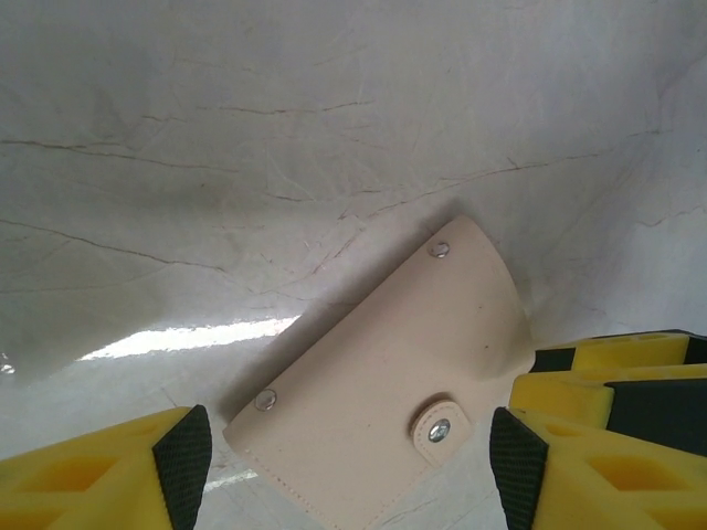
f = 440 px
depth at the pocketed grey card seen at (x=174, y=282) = Not in the image
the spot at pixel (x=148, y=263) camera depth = 0.11 metres
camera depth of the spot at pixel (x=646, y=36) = 0.18 metres
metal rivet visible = Yes
